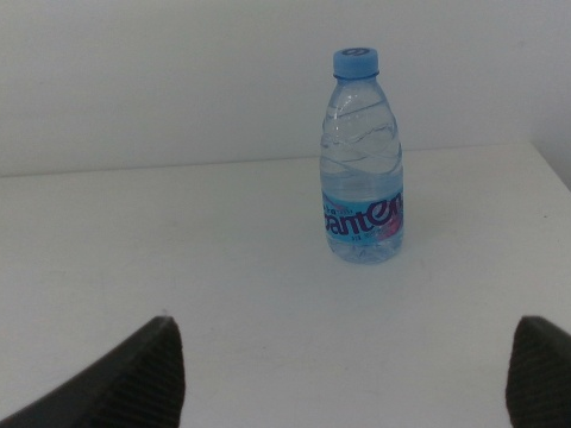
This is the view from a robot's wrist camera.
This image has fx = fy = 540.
Report the depth value at pixel (510, 95).
A: 30 centimeters
B: 8 centimeters
C: 59 centimeters
D: 16 centimeters
C
If I'm looking through this camera, how far away is pixel (365, 215)?
A: 41 centimeters
B: 79 centimeters
A
At what distance from the camera does pixel (320, 226) appear?
A: 83 centimeters
B: 50 centimeters
B
Could you work out the distance between pixel (365, 215) and pixel (414, 117)?
A: 51 centimeters
B: 26 centimeters
B
